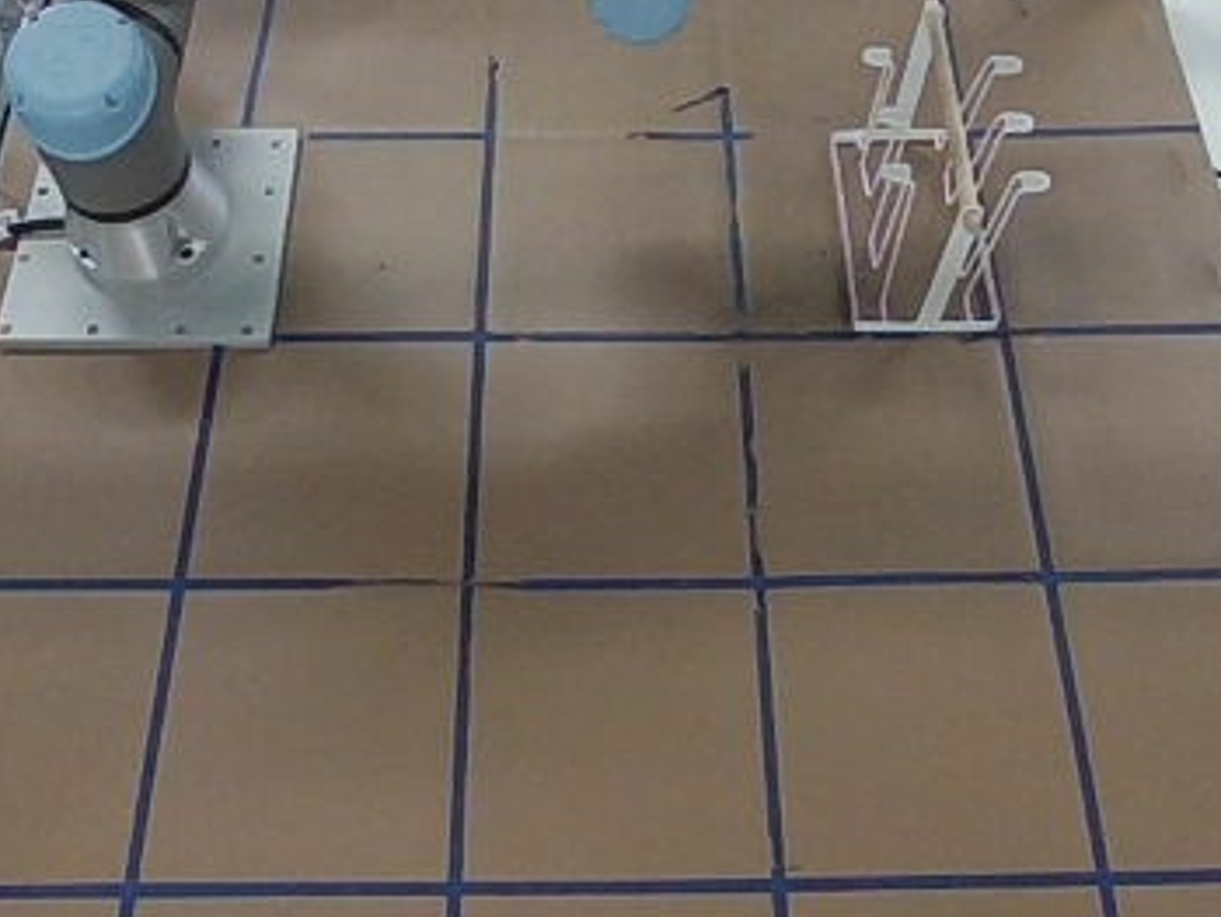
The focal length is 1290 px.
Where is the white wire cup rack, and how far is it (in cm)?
(912, 200), 108.1 cm
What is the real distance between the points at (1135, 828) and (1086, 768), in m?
0.052
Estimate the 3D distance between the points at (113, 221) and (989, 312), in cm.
79.2
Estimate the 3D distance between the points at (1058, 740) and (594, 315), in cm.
53.3
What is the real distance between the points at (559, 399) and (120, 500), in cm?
38.7
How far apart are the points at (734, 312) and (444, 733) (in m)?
0.460
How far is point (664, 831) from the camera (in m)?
0.963
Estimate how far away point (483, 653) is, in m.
1.031
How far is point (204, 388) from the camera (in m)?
1.154
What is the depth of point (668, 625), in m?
1.042
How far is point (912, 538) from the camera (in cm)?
107.8
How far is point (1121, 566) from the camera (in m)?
1.060
